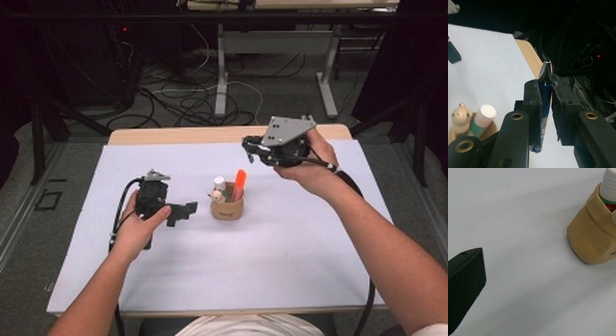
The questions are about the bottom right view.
The camera's distance to the surface at column 551, row 287 comes out to 0.17 metres.
Relative to the camera, the surface at column 572, row 309 sits at a depth of 0.16 metres.
The segment joining the holder at column 605, row 236 and the surface at column 528, row 293 has a length of 0.10 metres.
When the surface at column 528, row 293 and the holder at column 605, row 236 are compared by camera distance, the farther is the surface at column 528, row 293.
Between the surface at column 533, row 256 and the surface at column 549, row 324, the one more in the foreground is the surface at column 549, row 324.
